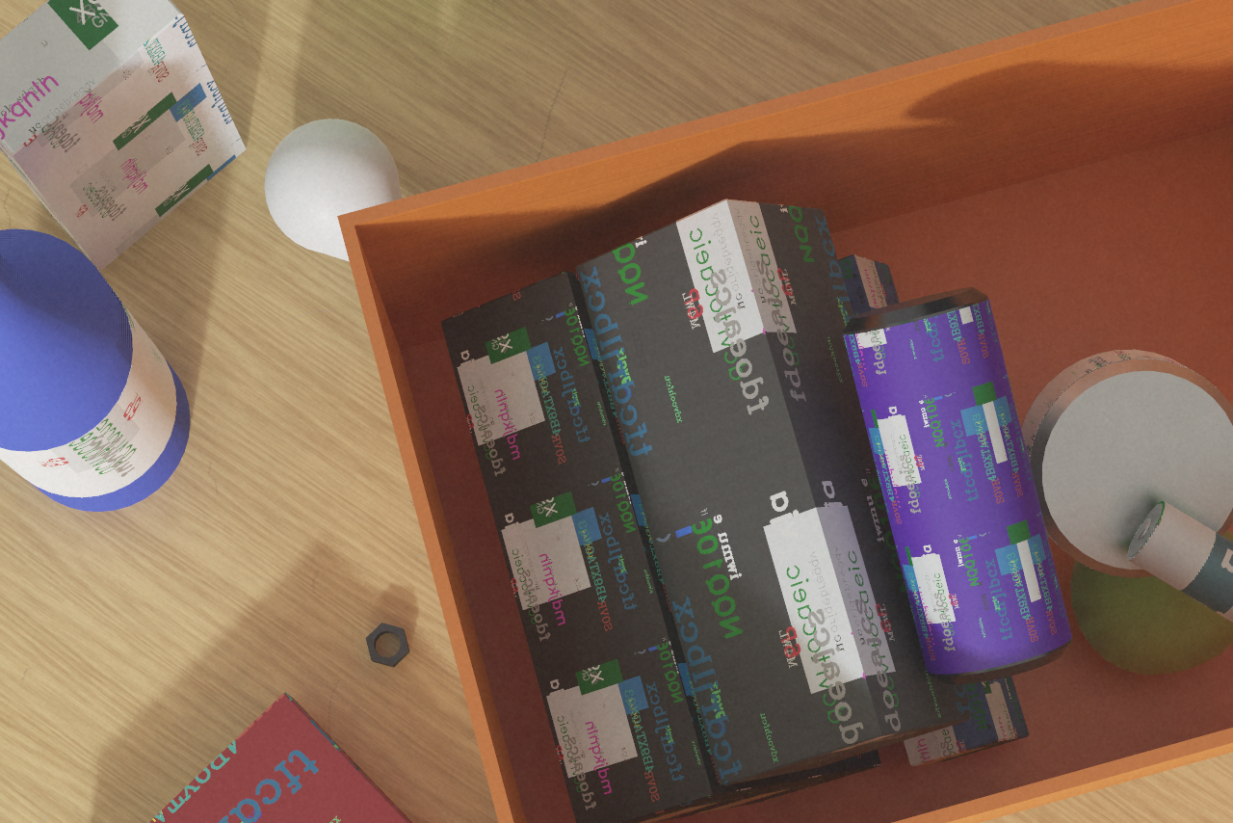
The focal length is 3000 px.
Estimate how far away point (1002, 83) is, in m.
1.107
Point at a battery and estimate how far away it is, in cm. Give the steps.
Position in the image: (1186, 557)
Edges: (1177, 588), (1212, 530)
Size in the image = √((1212 − 1177)² + (588 − 530)²) = 68 px
Actual size ≈ 2.5 cm
Depth = focal length × actual size / size in the image = 3000 × 2.5 / 68 = 110.3 cm
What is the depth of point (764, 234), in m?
1.088
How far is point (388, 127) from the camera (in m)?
1.288
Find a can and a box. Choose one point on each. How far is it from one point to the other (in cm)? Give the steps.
Can: pixel (1127, 453), depth ≈ 113.9 cm
Box: pixel (763, 488), depth ≈ 106.6 cm
Difference across the image ≈ 14.3 cm
Depth difference = 113.9 − 106.6 = 7.3 cm
Straight-line distance = √(difference across the image² + depth difference²) = √(14.3² + 7.3²) = 16.1 cm
